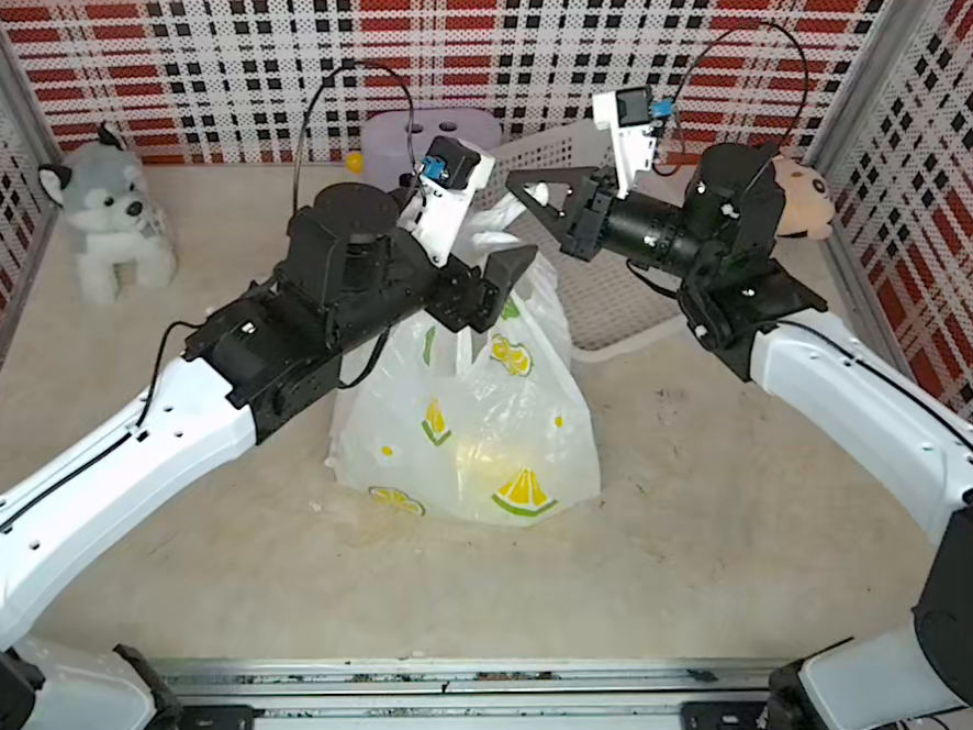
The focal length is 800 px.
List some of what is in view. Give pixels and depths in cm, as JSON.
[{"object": "grey husky plush toy", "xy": [123, 234], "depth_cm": 100.9}]
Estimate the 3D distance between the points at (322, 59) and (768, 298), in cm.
72.6
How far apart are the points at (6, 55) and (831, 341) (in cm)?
103.8
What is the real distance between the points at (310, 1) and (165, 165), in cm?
39.3
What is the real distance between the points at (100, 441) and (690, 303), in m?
0.45
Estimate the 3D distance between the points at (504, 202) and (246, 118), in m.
0.60
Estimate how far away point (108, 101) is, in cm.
118.1
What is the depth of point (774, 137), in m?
1.23
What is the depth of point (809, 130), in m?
1.23
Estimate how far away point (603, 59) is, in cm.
114.8
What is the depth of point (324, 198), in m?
0.53
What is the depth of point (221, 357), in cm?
52.0
